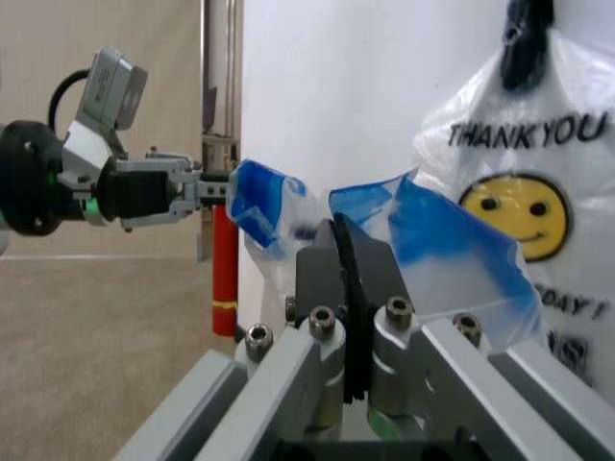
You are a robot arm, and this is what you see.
depth to the fire extinguisher at [224, 269] (millimetres)	1078
distance from camera to the surface at [516, 40] (millimetres)	386
Euclidean distance the fire extinguisher at [224, 269] to the surface at [36, 173] (millimetres)	864
camera distance the surface at [497, 202] minus the surface at [568, 205] (millimetres)	56
